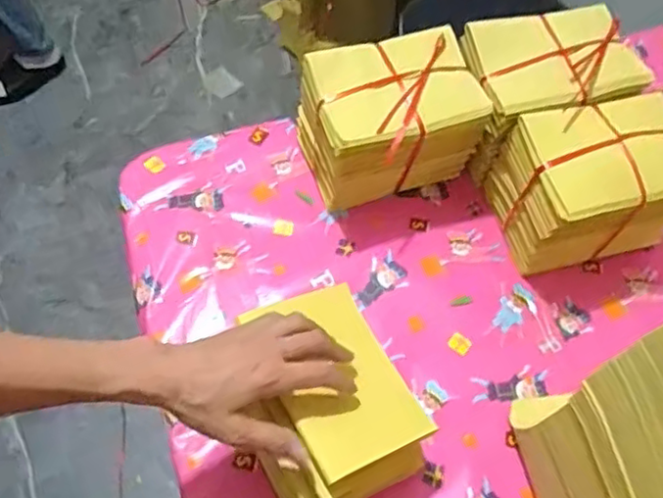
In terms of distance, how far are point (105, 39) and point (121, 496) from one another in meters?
1.181

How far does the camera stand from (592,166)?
622 mm

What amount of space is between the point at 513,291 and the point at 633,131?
19.8 centimetres

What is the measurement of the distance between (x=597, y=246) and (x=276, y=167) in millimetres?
362

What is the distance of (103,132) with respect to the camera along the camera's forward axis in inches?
66.13

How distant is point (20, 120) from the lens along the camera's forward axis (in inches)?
65.93

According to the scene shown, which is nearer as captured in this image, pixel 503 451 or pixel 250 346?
pixel 250 346

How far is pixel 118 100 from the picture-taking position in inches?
70.33

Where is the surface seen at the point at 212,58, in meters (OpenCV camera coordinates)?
(-0.333, -0.531, 1.847)

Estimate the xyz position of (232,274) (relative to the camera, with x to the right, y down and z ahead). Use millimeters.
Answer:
(-105, 27, 703)

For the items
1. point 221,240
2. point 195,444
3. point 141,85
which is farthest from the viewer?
point 141,85

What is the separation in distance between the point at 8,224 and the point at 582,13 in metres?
1.392

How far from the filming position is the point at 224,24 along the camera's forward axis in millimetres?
1870

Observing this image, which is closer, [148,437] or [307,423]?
[307,423]

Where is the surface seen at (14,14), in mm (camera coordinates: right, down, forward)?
(-752, -556, 1573)

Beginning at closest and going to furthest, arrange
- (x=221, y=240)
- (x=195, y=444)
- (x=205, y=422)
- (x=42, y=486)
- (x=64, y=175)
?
(x=205, y=422)
(x=195, y=444)
(x=221, y=240)
(x=42, y=486)
(x=64, y=175)

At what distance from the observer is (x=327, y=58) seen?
667 millimetres

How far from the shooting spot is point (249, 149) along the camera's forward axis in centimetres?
77.6

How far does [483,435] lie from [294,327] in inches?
9.33

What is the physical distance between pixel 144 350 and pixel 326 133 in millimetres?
283

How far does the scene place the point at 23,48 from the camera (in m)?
1.627

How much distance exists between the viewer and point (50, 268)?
1.639 meters

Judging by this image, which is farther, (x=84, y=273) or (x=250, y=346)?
(x=84, y=273)
